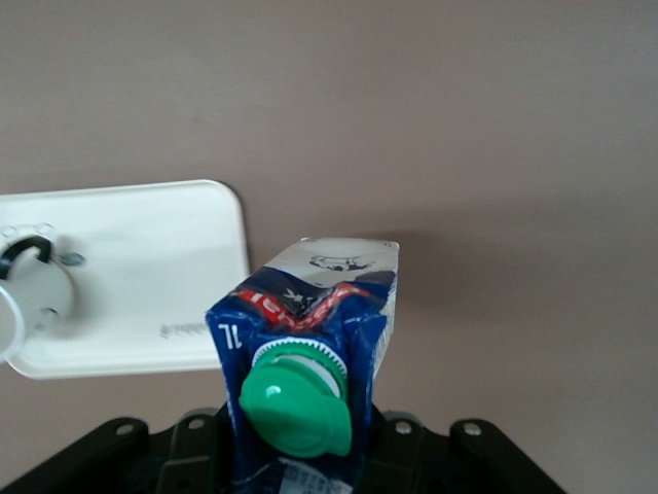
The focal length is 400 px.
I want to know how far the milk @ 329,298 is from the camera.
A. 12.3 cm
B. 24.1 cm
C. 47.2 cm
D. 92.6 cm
A
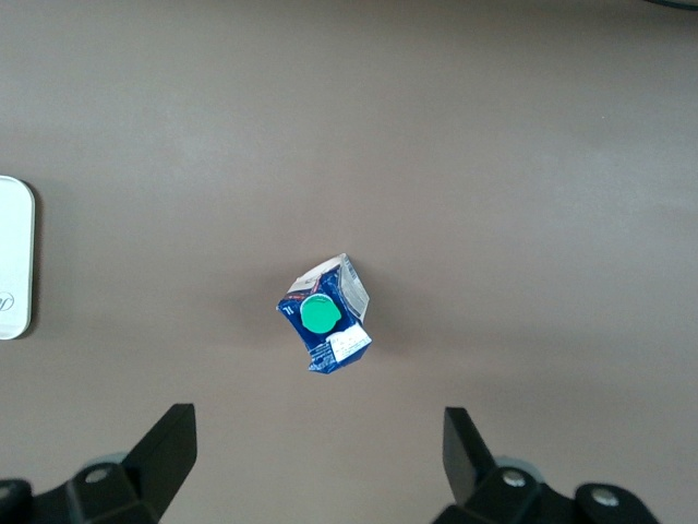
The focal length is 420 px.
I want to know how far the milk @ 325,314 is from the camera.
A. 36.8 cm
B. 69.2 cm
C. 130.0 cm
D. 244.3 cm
A
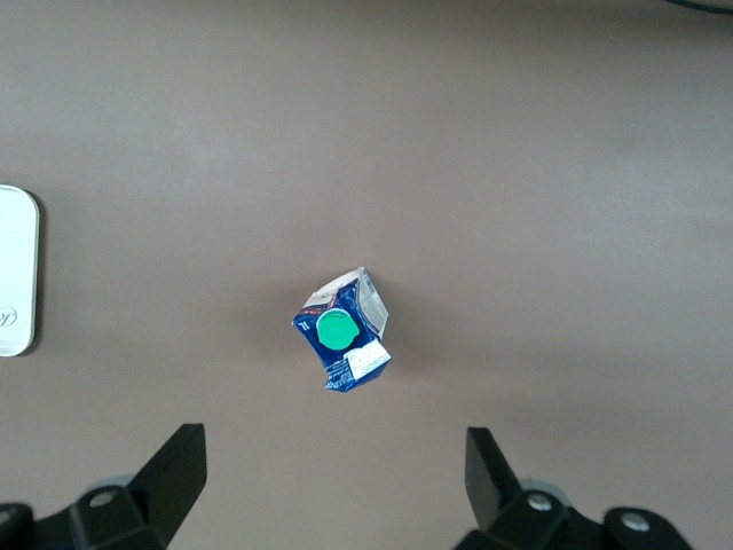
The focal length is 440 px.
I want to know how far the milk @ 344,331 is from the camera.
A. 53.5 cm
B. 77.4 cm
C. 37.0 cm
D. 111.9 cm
C
